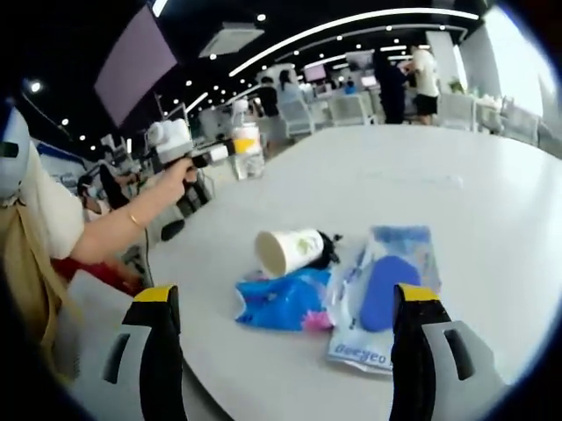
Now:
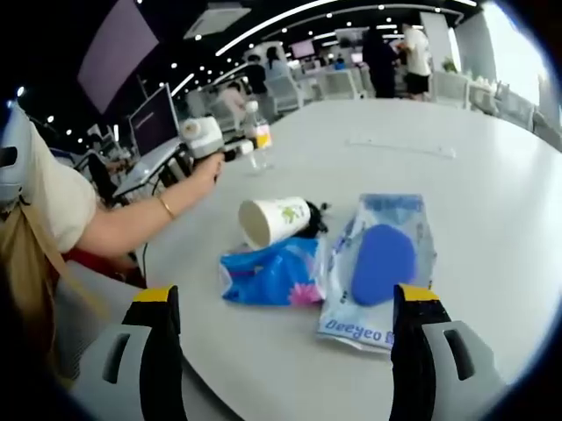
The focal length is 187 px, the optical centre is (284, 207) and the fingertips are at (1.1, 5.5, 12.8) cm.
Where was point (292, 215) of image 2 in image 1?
[306, 246]
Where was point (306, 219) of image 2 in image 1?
[319, 250]
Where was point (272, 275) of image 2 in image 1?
[286, 303]
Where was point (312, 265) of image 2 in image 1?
[324, 294]
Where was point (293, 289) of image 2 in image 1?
[306, 316]
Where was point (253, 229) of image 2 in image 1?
[269, 259]
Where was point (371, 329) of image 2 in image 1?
[377, 353]
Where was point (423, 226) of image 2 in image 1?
[430, 257]
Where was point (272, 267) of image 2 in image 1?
[286, 295]
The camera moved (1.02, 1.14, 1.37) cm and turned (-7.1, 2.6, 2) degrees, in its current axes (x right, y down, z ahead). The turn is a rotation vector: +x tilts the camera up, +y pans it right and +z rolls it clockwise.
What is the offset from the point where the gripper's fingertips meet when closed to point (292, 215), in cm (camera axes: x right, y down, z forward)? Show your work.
Match in image 1: (306, 246)
Lens distortion: small
Corrected for the turn = (306, 246) rotated by (7.1, -2.6, -2) degrees = (298, 222)
Disparity in y = 222 − 215 = 7 px, too small to triangulate
Estimated depth ≈ 23.8 cm
Right of the camera = (x − centre x) × depth / focal length = (292 − 284) × 23.8 / 187 = 1.0 cm
Down from the camera = (y − centre y) × depth / focal length = (215 − 207) × 23.8 / 187 = 1.0 cm
Offset = (right, down, depth) − fingertips = (1.0, 1.0, 23.8) − (1.1, 5.5, 12.8) = (-0.1, -4.5, 11.0) cm
Between the fingers? no
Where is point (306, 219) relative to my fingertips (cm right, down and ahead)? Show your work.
Match in image 1: (319, 250)
Lens distortion: small
Corrected for the turn = (319, 250) rotated by (7.1, -2.6, -2) degrees = (311, 225)
Disparity in y = 225 − 219 = 6 px, too small to triangulate
Estimated depth ≈ 25.6 cm
Right of the camera = (x − centre x) × depth / focal length = (306 − 284) × 25.6 / 187 = 3.0 cm
Down from the camera = (y − centre y) × depth / focal length = (219 − 207) × 25.6 / 187 = 1.6 cm
Offset = (right, down, depth) − fingertips = (3.0, 1.6, 25.6) − (1.1, 5.5, 12.8) = (1.9, -3.9, 12.8) cm
Between the fingers? no
